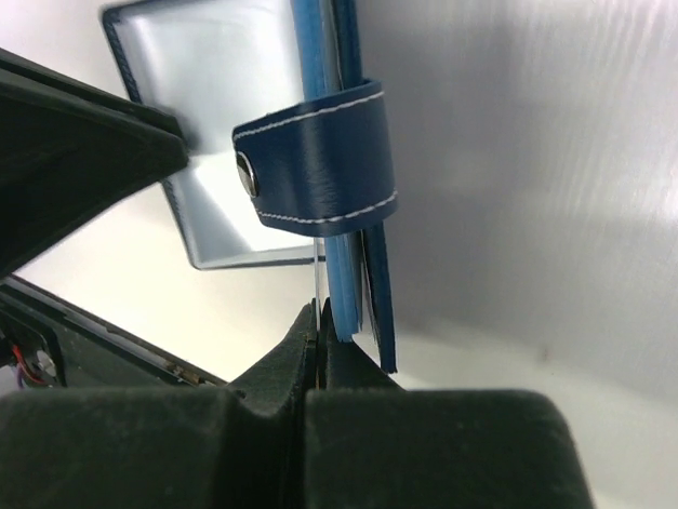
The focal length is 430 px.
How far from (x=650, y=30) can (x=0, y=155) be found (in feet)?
0.539

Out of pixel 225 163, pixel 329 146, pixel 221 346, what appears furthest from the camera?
pixel 221 346

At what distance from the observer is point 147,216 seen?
0.232m

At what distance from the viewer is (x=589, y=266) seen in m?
0.123

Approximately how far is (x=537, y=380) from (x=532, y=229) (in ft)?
0.181

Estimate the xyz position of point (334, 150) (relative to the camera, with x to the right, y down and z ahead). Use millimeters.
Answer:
(-1, -18, 73)

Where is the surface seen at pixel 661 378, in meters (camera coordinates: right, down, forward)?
(0.096, 0.037, 0.124)

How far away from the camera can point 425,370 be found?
0.170 meters

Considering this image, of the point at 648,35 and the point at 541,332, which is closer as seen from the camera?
the point at 648,35

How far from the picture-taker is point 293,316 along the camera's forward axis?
20.0 cm

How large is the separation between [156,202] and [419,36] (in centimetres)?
16.0

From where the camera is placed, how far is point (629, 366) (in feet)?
0.418

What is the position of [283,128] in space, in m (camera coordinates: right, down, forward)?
(-0.010, -0.022, 0.075)

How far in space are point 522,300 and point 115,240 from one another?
234mm

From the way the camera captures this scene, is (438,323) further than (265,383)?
Yes

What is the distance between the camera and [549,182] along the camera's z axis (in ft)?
0.396

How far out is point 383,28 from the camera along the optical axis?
0.130 m

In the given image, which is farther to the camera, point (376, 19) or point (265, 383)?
point (376, 19)

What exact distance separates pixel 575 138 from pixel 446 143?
36 millimetres

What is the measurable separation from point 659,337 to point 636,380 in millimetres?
17

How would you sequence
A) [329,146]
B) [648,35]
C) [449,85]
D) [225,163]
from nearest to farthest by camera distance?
1. [329,146]
2. [648,35]
3. [449,85]
4. [225,163]

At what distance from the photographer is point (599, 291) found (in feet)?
0.408

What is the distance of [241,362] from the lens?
9.32 inches
